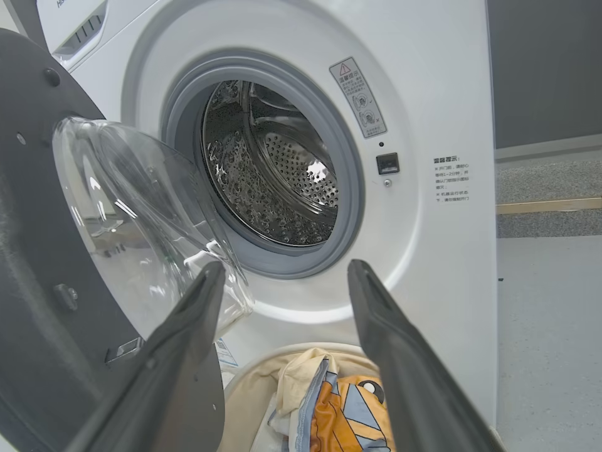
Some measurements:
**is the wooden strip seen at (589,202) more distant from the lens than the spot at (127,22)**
Yes

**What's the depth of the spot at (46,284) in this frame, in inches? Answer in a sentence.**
Seen from the camera, the spot at (46,284) lies at a depth of 6 in.

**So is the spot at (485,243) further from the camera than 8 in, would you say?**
Yes

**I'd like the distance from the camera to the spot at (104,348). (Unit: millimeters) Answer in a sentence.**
The camera sees the spot at (104,348) at a depth of 175 mm.

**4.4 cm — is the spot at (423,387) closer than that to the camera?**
No

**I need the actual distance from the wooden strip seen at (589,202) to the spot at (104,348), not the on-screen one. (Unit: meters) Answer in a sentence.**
The direct distance between the wooden strip seen at (589,202) and the spot at (104,348) works out to 1.18 m.

